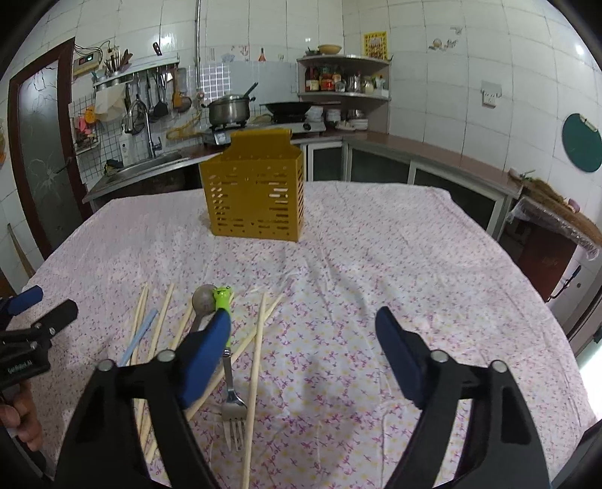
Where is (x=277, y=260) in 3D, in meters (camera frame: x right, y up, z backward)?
(-0.034, -0.018, -0.327)

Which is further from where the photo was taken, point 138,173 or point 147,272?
point 138,173

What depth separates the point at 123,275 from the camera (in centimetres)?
28.8

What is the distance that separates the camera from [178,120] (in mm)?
1203

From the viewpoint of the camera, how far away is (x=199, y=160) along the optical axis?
0.953m

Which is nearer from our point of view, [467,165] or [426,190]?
[426,190]

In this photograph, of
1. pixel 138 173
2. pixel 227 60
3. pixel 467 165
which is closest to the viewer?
pixel 138 173

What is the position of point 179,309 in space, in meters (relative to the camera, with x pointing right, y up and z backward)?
(-0.149, -0.075, -0.246)

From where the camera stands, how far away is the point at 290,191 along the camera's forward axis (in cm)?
32.5

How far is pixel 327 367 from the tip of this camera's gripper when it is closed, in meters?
0.102

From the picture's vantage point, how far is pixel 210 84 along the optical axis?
1.204 metres

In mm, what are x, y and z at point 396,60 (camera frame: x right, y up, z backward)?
(740, 1470, -1249)

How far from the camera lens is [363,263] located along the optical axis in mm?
318

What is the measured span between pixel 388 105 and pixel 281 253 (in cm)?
182.1

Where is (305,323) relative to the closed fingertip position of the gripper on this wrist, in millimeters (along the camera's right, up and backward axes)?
(3, -45, -109)

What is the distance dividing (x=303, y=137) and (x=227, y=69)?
0.816 m

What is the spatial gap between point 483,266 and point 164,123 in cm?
167.8

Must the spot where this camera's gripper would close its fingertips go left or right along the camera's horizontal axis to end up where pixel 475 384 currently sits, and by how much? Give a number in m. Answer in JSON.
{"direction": "right", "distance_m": 0.060}

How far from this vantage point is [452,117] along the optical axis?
114.9 cm

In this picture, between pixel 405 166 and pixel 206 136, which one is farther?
pixel 206 136

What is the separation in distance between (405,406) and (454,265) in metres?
0.239

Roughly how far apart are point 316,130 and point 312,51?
32.71 inches

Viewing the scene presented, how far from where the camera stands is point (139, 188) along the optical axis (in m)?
0.893

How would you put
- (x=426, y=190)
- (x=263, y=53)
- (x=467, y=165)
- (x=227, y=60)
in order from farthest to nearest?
(x=263, y=53) → (x=227, y=60) → (x=467, y=165) → (x=426, y=190)

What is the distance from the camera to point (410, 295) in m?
0.263

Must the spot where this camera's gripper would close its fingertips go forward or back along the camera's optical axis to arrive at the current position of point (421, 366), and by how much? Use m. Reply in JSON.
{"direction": "back", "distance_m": 0.063}

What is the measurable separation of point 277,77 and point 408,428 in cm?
201.0
